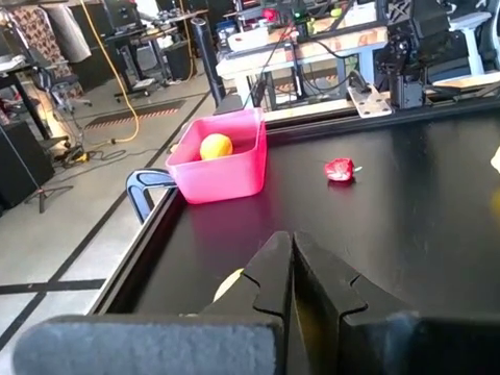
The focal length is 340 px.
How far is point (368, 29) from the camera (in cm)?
143.5
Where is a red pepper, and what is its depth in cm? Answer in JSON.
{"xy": [338, 170], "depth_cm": 44.0}
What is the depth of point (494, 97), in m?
0.529
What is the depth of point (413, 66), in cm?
52.1
